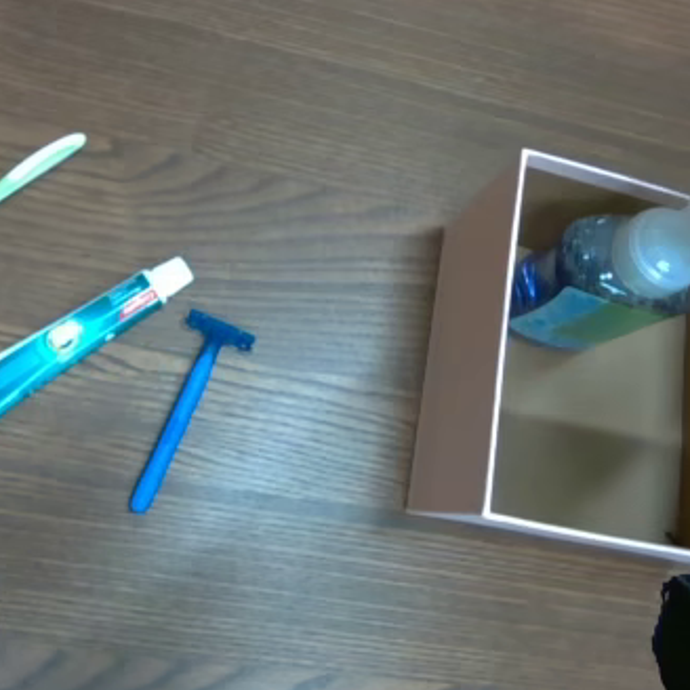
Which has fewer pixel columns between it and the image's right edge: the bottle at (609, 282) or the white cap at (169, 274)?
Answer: The bottle.
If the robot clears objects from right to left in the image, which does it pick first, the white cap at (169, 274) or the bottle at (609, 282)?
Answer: The bottle.
